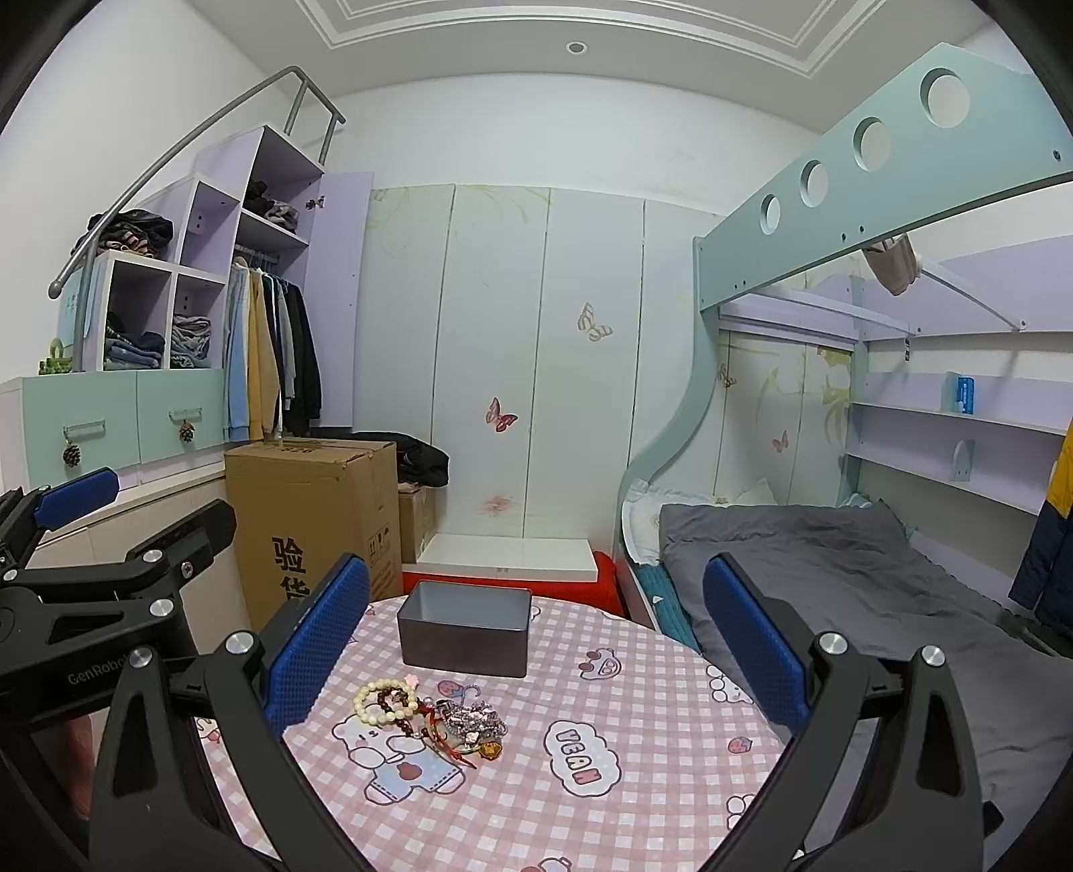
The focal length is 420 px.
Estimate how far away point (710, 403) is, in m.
1.589
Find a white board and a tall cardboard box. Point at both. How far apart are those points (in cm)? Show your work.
White board: at (590, 307), depth ≈ 155.6 cm
Tall cardboard box: at (310, 501), depth ≈ 92.2 cm
Gap across the image ≈ 102.0 cm
Depth gap = 155.6 - 92.2 = 63.4 cm
Total distance = sqrt(gap across the image^2 + depth gap^2) = sqrt(102.0^2 + 63.4^2) = 120.1 cm
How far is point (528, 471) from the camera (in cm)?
164.4
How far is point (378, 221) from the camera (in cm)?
151.3
